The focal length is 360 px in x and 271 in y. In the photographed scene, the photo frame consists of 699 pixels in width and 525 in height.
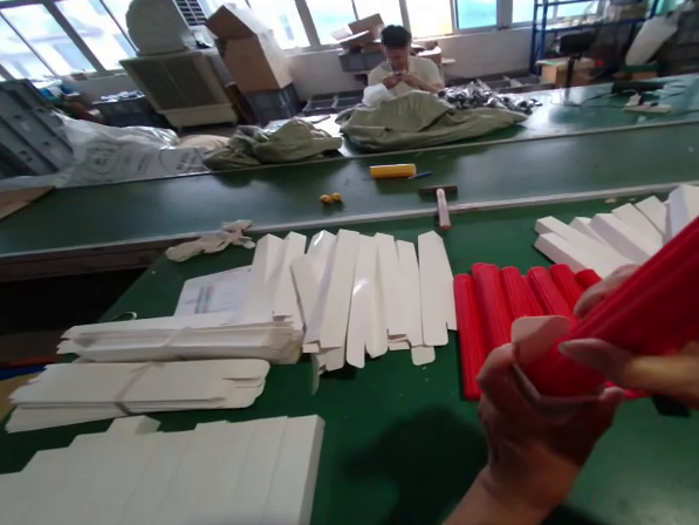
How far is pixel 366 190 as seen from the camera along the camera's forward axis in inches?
53.76

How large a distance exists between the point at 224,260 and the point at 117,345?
0.384 m

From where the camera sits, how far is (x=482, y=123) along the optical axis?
1.550m

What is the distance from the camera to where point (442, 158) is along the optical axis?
1.449 meters

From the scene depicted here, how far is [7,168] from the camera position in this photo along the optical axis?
2906mm

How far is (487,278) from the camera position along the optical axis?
2.266 feet

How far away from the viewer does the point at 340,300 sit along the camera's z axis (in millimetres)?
681

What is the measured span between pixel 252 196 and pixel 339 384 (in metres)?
1.278

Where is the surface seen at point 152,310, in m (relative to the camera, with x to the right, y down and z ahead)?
(-0.437, 0.139, 0.972)

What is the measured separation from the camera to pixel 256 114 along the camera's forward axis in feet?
18.817

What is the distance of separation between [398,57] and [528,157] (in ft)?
4.610

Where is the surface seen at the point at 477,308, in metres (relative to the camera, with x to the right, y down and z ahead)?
(0.240, 0.115, 0.647)

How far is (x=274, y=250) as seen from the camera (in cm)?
97.9

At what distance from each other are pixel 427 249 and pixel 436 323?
260 millimetres

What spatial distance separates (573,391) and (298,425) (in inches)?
17.17

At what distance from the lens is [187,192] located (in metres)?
1.728

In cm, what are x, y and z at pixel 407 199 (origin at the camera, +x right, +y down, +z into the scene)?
(21.4, -30.6, 127.6)

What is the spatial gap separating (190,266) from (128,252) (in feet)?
1.246
